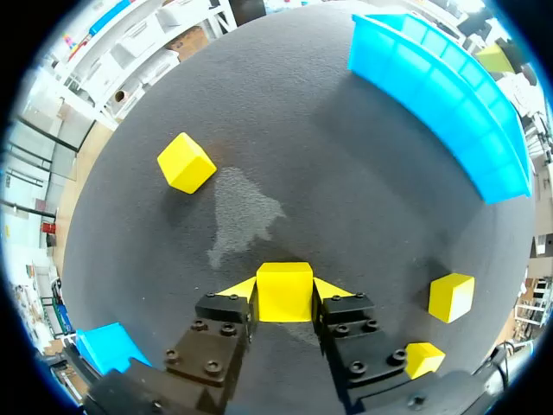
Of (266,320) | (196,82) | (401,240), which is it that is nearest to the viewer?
(266,320)

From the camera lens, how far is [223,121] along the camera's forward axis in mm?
142

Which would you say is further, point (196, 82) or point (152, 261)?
point (196, 82)

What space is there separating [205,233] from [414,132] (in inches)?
7.98

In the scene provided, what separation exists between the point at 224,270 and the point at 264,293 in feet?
0.154

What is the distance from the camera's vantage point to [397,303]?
0.353 ft

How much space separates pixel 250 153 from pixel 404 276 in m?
0.153

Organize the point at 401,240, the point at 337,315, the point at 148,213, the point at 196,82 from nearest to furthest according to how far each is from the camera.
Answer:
the point at 337,315 < the point at 401,240 < the point at 148,213 < the point at 196,82

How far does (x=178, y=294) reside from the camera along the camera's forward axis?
0.401ft

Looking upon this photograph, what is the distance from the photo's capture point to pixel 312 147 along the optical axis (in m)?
0.131

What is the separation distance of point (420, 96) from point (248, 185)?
0.171 meters

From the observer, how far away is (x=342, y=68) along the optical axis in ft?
0.475

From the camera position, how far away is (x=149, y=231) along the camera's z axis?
133 mm

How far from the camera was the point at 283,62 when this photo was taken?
0.495 ft

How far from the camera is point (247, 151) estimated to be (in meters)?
0.135

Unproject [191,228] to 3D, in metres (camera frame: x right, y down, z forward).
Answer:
(-0.073, 0.014, 0.130)

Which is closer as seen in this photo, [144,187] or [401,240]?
[401,240]

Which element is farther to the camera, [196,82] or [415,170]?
[196,82]

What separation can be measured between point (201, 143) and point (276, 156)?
0.069 m

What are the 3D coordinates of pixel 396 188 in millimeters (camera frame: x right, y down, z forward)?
(86, -18, 121)

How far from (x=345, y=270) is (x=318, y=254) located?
2.2cm

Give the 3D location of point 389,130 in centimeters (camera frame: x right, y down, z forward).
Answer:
(9.1, -7.0, 12.9)

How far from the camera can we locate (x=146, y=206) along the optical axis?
0.137m
